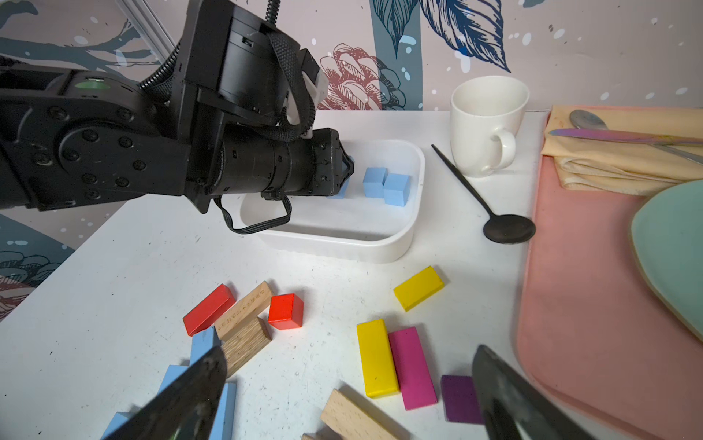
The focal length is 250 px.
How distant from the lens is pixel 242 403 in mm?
259

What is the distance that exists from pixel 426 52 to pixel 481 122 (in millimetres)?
237

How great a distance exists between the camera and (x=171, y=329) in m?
0.332

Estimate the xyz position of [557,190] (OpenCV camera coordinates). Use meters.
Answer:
(0.258, -0.031, 0.306)

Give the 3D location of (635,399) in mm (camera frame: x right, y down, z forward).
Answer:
(221, 131, 190)

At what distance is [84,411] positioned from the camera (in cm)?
29.5

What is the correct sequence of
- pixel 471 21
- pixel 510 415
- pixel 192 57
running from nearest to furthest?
pixel 510 415 → pixel 192 57 → pixel 471 21

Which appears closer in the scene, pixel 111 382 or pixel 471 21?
pixel 111 382

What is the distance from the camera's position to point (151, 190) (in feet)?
0.505

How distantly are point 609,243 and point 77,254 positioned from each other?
2.743ft

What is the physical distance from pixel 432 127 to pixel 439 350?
0.341 metres

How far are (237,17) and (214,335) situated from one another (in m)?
0.302

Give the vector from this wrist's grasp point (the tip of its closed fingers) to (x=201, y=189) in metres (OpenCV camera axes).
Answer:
(-0.109, -0.070, 0.086)

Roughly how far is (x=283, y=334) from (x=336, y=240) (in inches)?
4.90

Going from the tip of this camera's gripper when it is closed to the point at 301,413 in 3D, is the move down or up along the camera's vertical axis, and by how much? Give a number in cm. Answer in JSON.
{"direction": "down", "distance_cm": 12.8}

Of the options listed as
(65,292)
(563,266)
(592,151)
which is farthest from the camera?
(65,292)

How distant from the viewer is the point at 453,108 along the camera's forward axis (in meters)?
0.297

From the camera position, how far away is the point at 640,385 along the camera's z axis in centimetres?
19.4

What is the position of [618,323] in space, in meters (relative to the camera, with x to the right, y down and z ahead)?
(0.239, 0.088, 0.219)

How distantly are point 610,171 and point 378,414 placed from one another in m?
0.365

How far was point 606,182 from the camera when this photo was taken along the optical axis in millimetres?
289

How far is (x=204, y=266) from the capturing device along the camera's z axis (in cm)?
38.4

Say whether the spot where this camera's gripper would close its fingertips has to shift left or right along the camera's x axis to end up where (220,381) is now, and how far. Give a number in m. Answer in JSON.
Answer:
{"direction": "left", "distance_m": 0.049}

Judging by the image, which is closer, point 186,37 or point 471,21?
point 186,37

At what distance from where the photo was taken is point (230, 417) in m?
0.249

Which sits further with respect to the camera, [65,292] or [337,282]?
[65,292]

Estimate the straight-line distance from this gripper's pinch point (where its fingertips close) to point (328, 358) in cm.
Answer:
19.2
